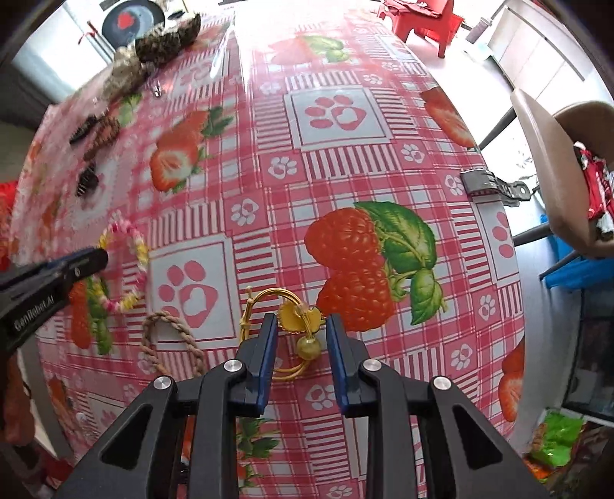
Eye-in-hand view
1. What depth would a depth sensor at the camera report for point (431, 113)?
15.8 centimetres
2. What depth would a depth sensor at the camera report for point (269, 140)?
15.8 centimetres
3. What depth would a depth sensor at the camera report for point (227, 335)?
13.8 centimetres
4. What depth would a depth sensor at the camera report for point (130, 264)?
15.2 centimetres
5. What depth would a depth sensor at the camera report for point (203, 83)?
18.1 centimetres
